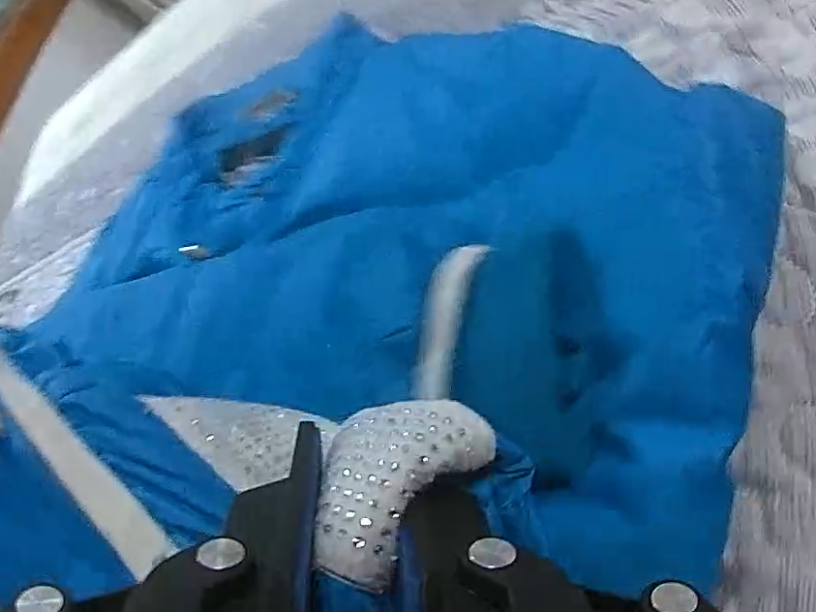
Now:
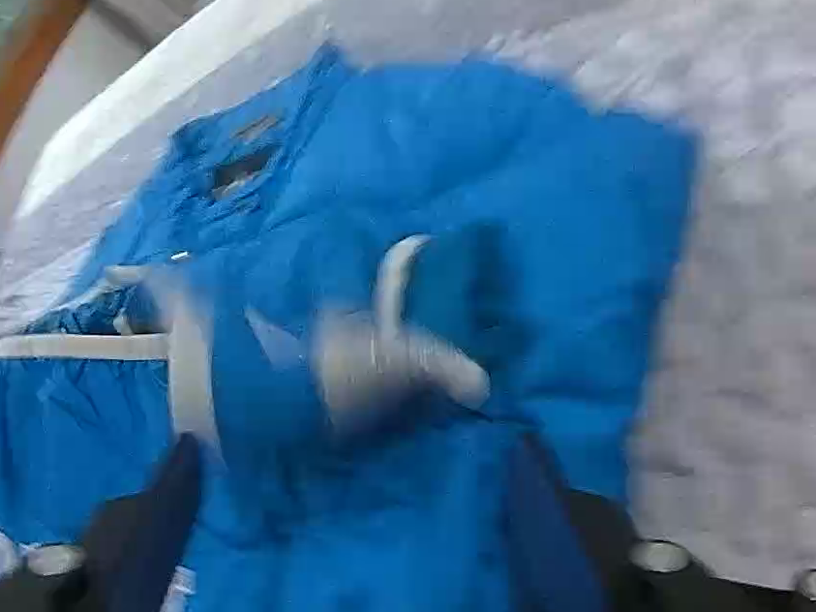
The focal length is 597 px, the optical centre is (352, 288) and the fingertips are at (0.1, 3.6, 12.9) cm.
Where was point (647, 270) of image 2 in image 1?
[747, 269]
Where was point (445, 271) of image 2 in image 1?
[514, 286]
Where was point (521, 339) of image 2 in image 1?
[608, 356]
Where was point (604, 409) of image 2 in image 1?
[708, 429]
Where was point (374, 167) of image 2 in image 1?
[412, 147]
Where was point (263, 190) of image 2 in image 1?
[282, 174]
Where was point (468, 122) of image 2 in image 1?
[520, 95]
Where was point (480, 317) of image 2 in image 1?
[558, 337]
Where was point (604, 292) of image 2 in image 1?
[701, 297]
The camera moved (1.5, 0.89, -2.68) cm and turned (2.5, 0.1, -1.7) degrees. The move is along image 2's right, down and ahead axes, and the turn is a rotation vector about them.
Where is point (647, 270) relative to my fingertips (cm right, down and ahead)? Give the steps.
Match in image 1: (747, 269)
Lens distortion: too large to triangulate
Depth ≈ 14.6 cm
Right of the camera ≈ 7.9 cm
Down from the camera ≈ -0.5 cm
From the fingertips = (right, down, depth) - fingertips = (7.9, -0.5, 14.6) - (0.1, 3.6, 12.9) = (7.8, -4.1, 1.7) cm
Would the fingertips close on that exact spot? no
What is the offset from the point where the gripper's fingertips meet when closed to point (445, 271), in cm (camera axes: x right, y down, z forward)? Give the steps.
Match in image 1: (514, 286)
Lens distortion: small
With the camera's turn undone = (514, 286) rotated by (-2.5, -0.1, 1.7) degrees = (513, 317)
Parallax in x = 513 - 445 = 68 px
Pixels from centre = 513 - 352 = 161 px
Depth = (focal length * move right - pixels from centre * move ahead) / parallax = (597 * 1.5 - 161 * (-2.68)) / 68 = (895.5 - (-431.48)) / 68 = 1326.98 / 68 = 19.5 cm
Right of the camera = (x - centre x) * depth / focal length = (445 - 352) * 19.5 / 597 = 3.0 cm
Down from the camera = (y - centre y) * depth / focal length = (271 - 288) * 19.5 / 597 = -0.6 cm
From the fingertips = (right, down, depth) - fingertips = (3.0, -0.6, 19.5) - (0.1, 3.6, 12.9) = (2.9, -4.2, 6.6) cm
Would the fingertips close on that exact spot? no
